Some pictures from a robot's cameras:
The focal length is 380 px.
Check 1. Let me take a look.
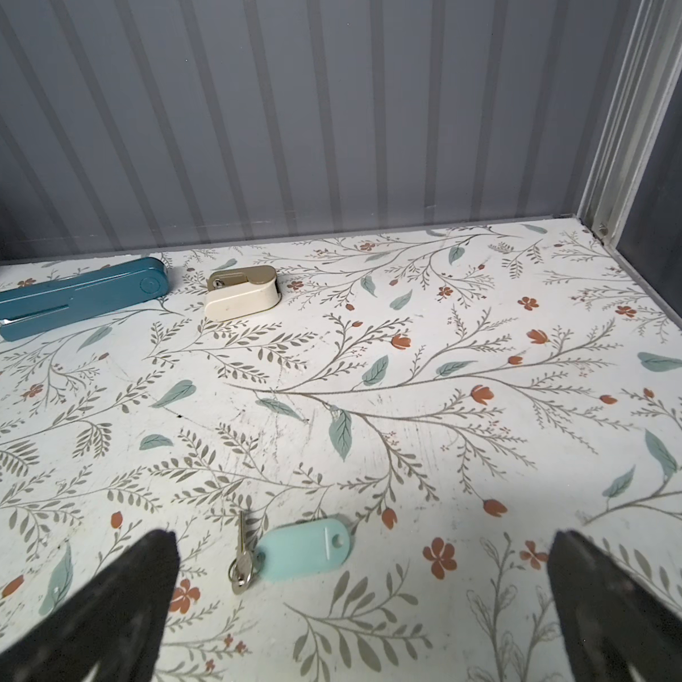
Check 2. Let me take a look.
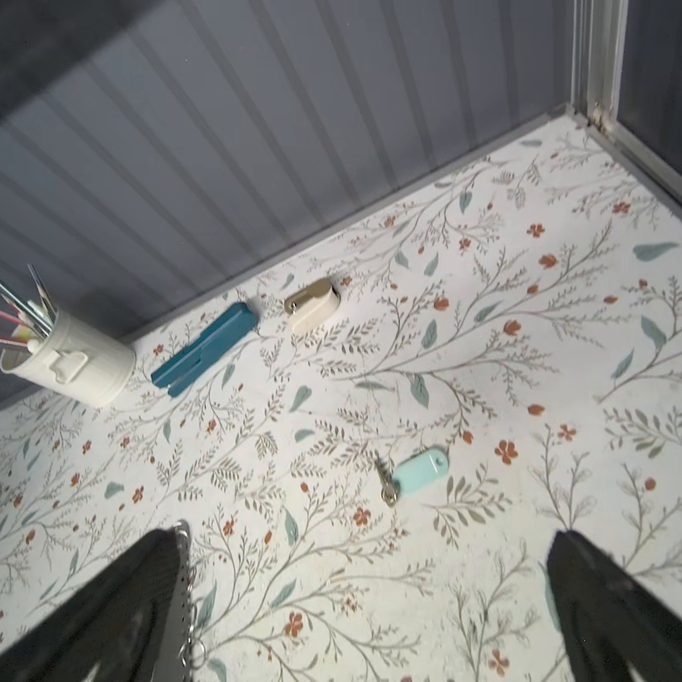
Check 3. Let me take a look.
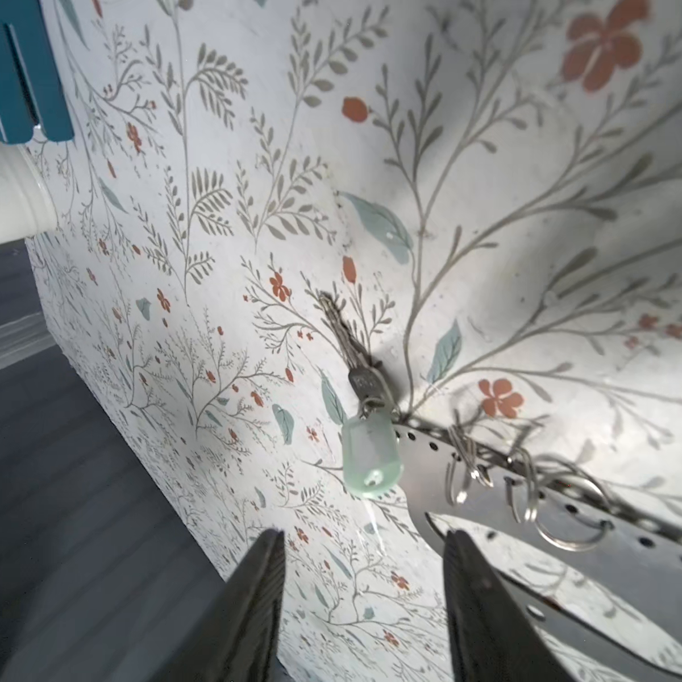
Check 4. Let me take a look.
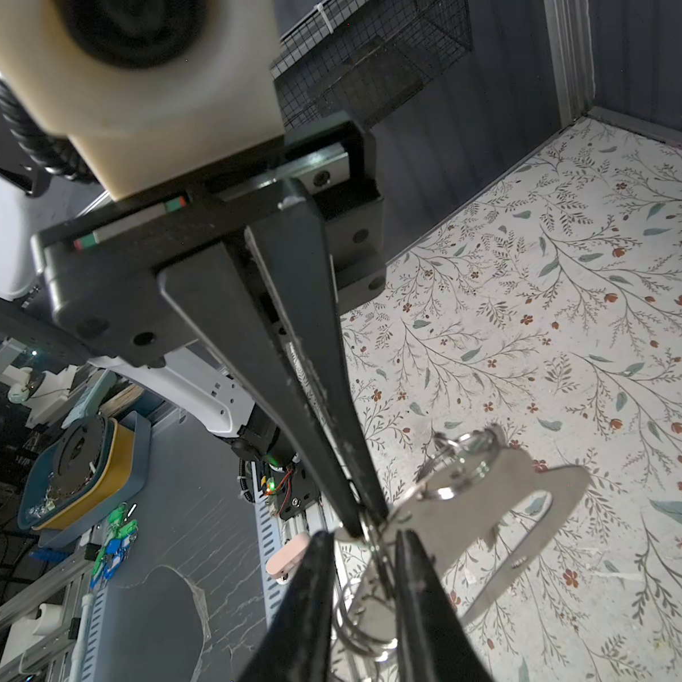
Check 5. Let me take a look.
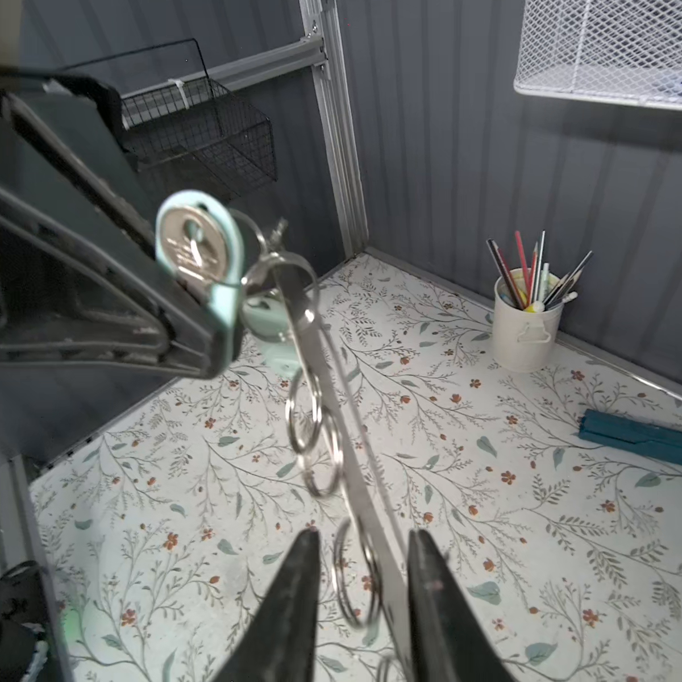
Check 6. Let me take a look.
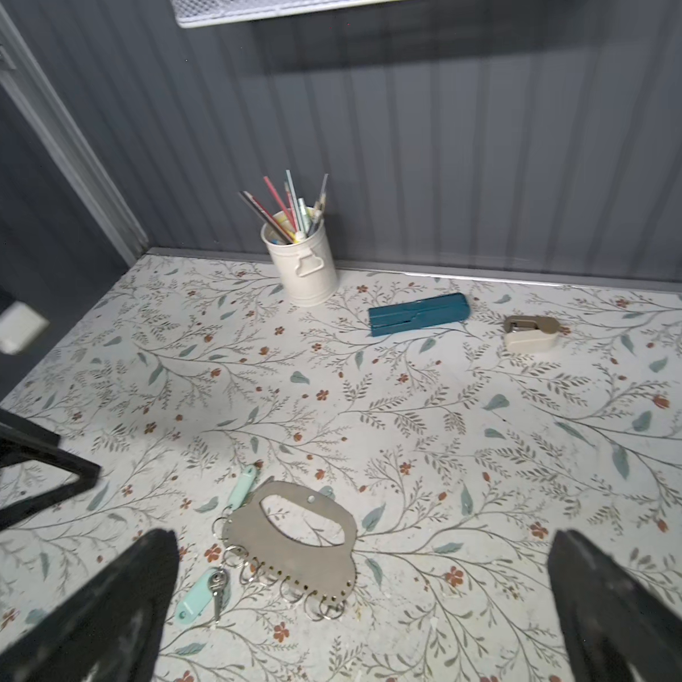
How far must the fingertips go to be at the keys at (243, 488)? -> 38.6 cm
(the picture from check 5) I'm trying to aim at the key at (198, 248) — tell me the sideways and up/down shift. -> Left 3.7 cm, then up 6.4 cm
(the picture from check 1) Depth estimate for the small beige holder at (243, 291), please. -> 33.1 cm
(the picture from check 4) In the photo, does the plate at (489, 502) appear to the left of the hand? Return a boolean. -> False
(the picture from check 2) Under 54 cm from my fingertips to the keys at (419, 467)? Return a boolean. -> True
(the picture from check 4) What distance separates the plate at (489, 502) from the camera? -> 9.7 cm
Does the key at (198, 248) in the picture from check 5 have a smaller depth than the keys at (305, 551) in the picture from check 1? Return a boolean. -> True
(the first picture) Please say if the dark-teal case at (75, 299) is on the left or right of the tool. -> Left
